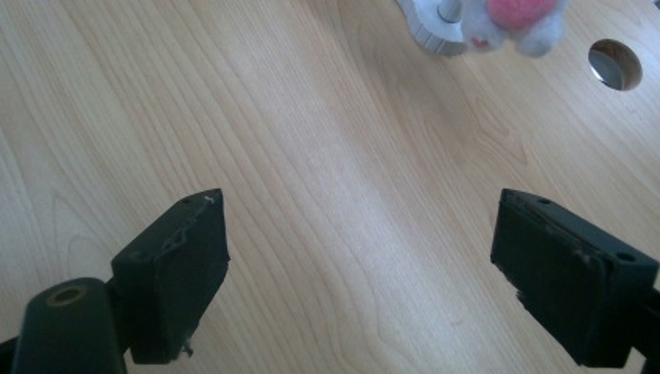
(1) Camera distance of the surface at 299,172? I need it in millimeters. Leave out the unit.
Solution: 225
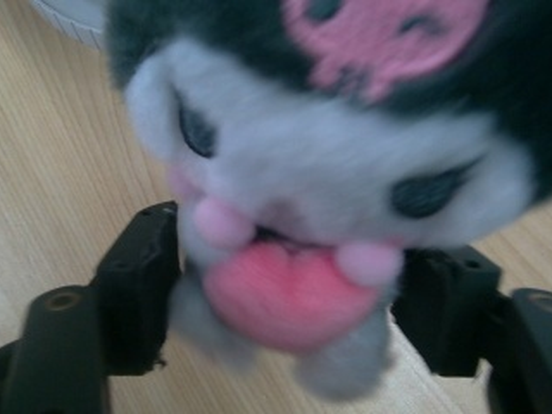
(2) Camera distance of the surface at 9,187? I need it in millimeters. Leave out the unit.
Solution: 172
